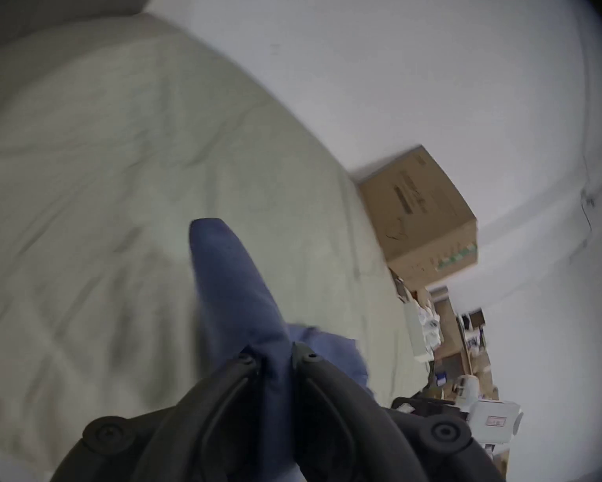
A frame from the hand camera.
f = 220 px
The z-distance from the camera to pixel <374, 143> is 1.159m.
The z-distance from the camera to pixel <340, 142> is 1.141m.
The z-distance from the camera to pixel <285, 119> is 0.849m.
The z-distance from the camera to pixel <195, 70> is 0.474m.
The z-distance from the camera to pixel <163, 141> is 0.284m.
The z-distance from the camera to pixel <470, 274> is 2.448m.
